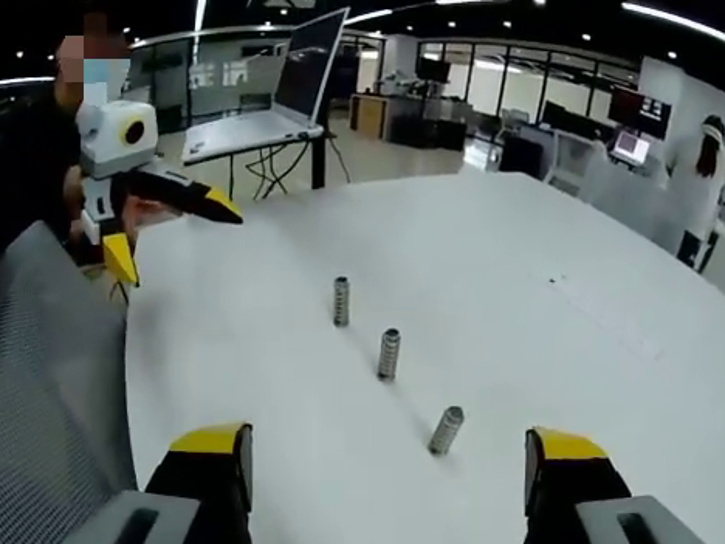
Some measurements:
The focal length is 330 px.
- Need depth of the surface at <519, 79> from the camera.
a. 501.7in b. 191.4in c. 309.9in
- b.
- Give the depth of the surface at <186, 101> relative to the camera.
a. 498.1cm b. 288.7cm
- a.
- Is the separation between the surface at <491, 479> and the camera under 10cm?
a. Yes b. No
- b.
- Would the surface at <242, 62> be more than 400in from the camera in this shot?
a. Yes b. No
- b.
